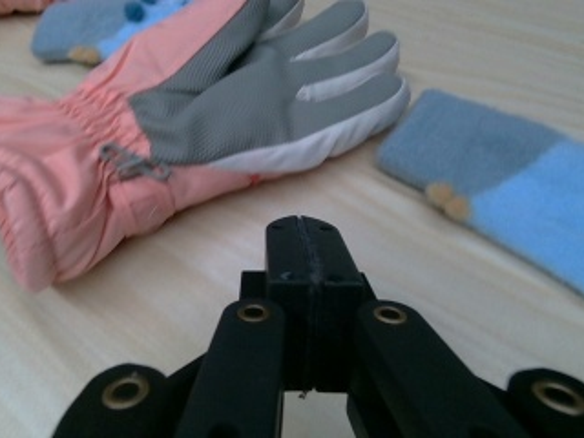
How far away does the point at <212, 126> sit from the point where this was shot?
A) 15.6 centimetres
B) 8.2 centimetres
A
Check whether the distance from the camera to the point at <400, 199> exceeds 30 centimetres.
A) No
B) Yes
A
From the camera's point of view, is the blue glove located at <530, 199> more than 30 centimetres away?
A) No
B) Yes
A
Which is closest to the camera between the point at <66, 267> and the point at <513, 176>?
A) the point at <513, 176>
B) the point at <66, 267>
B
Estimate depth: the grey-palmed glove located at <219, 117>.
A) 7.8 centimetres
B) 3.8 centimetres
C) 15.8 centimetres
C
